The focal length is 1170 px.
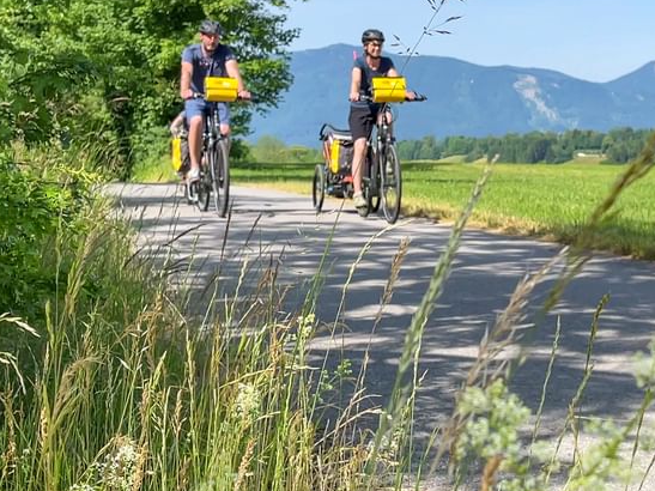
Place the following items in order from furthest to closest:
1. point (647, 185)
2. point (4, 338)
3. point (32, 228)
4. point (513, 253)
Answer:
point (647, 185), point (513, 253), point (4, 338), point (32, 228)

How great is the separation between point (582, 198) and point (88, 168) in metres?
13.6

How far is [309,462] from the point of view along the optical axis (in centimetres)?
303

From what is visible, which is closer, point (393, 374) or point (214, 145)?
point (393, 374)

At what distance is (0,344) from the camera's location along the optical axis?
4269mm

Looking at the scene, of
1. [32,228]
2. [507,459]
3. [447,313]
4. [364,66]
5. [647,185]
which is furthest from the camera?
[647,185]

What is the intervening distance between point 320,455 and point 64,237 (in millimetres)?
1733

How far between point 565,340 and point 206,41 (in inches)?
325

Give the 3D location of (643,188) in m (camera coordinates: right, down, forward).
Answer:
(7.52, -1.36, 27.60)

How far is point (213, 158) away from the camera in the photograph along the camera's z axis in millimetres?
13700

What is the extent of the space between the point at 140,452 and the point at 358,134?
11374 mm

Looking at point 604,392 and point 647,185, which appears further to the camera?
point 647,185

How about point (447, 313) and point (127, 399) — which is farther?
point (447, 313)

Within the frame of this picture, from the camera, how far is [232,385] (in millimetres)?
3309

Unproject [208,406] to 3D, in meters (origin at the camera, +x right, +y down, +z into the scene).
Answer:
(-0.34, 0.47, 3.43)

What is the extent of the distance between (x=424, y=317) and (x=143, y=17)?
1602 inches

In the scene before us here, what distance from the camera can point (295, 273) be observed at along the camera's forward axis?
7918 mm

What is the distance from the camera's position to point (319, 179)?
15.4 metres

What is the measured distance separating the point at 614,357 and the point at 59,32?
37.3m

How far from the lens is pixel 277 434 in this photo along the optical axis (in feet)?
9.98

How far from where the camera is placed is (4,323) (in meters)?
4.09

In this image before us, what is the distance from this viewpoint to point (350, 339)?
604cm

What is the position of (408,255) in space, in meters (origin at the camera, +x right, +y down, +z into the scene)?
(0.68, 0.09, 9.82)
